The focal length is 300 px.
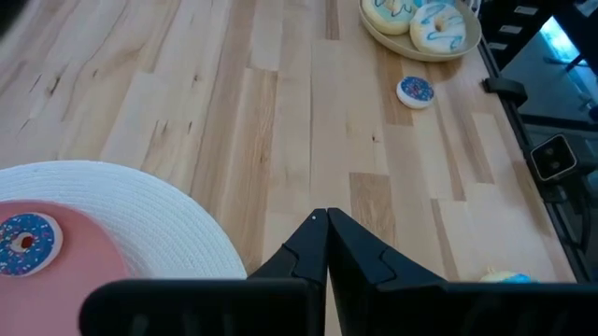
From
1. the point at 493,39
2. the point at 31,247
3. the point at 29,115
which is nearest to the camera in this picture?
the point at 31,247

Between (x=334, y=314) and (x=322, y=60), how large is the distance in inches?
12.81

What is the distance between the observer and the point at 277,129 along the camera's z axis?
1.161 ft

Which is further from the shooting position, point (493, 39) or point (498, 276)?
point (493, 39)

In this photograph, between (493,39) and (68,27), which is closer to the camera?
(68,27)

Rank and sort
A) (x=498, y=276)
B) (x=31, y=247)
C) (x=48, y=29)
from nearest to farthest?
1. (x=31, y=247)
2. (x=498, y=276)
3. (x=48, y=29)

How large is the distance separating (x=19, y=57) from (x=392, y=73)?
1.557ft

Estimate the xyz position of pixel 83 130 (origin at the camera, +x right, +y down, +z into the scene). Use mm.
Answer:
(-233, -44, 321)

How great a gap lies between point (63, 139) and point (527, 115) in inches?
82.35

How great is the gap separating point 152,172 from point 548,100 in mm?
2267

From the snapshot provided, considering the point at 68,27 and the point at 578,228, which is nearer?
the point at 578,228

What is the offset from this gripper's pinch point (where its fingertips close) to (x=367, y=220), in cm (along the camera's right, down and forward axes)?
(5.8, 3.1, 20.0)

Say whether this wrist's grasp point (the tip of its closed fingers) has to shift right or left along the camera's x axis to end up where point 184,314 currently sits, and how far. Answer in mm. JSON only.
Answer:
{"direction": "left", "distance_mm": 24}

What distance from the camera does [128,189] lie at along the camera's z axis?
290mm

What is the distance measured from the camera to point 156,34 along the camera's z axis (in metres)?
0.411

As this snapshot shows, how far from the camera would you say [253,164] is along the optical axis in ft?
1.070

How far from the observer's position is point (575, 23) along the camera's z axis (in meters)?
2.096

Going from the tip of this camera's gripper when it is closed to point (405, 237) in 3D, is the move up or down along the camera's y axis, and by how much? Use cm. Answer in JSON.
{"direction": "down", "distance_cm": 4.8}

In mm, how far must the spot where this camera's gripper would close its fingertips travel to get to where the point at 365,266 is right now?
44

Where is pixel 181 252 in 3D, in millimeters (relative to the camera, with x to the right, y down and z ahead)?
(-106, 72, 267)

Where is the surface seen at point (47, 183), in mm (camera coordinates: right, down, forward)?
(-240, 11, 283)

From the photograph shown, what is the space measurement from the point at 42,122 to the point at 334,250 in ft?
1.230

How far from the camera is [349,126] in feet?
1.215

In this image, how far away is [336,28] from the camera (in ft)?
1.538

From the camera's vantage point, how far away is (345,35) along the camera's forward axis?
18.18 inches

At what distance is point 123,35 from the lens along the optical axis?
402mm

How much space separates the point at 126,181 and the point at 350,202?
22.5 centimetres
